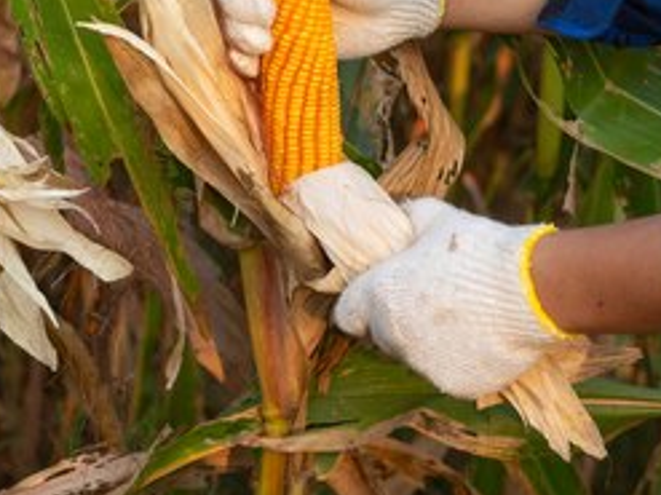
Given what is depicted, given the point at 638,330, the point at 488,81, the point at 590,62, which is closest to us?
the point at 638,330

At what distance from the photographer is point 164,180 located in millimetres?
1999

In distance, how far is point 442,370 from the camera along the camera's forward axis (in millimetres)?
1750

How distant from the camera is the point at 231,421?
2.01 meters

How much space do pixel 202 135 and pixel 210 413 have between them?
1.81 meters

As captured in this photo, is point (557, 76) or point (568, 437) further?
point (557, 76)

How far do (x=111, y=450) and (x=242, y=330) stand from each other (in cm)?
20

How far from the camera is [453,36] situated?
2969mm

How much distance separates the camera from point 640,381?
11.0 feet

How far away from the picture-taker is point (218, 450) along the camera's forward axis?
2.04 meters

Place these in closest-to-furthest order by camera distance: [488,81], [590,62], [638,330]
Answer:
1. [638,330]
2. [590,62]
3. [488,81]

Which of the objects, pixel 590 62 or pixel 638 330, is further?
pixel 590 62

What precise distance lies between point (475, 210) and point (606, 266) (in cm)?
157

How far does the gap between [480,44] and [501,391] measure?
5.00 feet

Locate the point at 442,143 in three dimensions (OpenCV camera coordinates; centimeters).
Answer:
(12, -11, 206)

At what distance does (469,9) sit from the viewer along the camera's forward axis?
2034 millimetres

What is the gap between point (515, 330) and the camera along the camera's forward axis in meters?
1.71

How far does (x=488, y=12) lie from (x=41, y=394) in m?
1.36

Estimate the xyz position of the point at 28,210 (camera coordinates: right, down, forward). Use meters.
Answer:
(-0.30, -0.04, 1.93)

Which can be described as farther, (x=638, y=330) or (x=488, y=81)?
(x=488, y=81)

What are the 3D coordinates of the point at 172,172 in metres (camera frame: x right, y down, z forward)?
(-0.16, -0.08, 2.02)

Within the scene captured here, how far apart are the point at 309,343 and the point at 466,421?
0.22m

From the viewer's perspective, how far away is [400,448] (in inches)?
85.2
